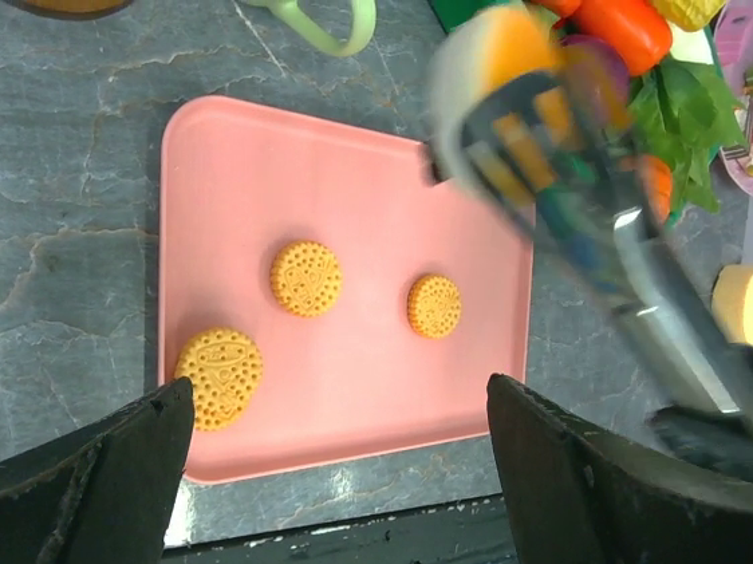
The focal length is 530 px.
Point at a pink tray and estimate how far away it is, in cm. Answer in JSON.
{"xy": [259, 177], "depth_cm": 31.5}
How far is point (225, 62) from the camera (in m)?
0.300
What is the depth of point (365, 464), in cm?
38.2
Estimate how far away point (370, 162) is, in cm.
35.8
